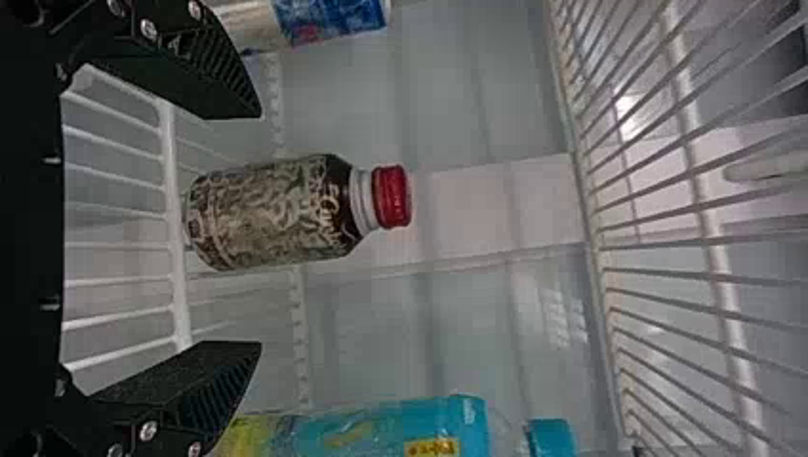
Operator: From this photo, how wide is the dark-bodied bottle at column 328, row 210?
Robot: That'd be about 0.060 m.
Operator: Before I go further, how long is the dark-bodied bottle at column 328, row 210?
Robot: Roughly 0.129 m.
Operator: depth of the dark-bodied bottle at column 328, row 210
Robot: Approximately 0.229 m.
